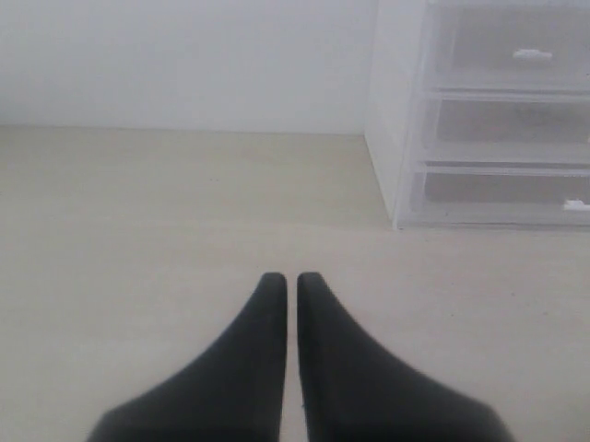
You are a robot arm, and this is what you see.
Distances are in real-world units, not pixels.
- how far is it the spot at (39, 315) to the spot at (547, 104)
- About 468 millimetres
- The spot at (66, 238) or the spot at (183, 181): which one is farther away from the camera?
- The spot at (183, 181)
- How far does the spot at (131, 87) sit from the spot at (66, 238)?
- About 287 millimetres
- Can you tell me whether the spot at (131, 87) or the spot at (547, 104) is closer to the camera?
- The spot at (547, 104)
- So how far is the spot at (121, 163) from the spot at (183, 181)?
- About 104 millimetres
